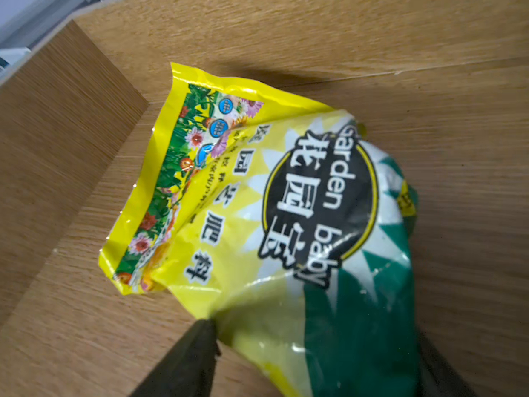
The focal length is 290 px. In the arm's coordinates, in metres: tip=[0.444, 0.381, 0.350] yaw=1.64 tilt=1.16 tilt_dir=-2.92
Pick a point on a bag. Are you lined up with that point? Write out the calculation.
Bag: pixel (265, 222)
Where the gripper would land, going straight down: (319, 350)
Gap right in the image ≈ 0.000 m
Gap up in the image ≈ 0.023 m
Image right, in the arm's axes = (cos(yaw), sin(yaw)) = (cos(1.64), sin(1.64)) = (-0.069, 0.998)
Image up, in the arm's axes = (-sin(yaw), cos(yaw)) = (-0.998, -0.069)
Move = gap right · image right + gap up · image up = 0.000 · (-0.069, 0.998) + 0.023 · (-0.998, -0.069) = (-0.023, -0.002) m
Goal = tip + move = (0.444, 0.381) + (-0.023, -0.002) = (0.421, 0.379) m
Distance to move = √((-0.023)² + (-0.002)²) = 0.023 m
Lined up (within 0.02 m)? 0.023 ≥ 0.02, so no
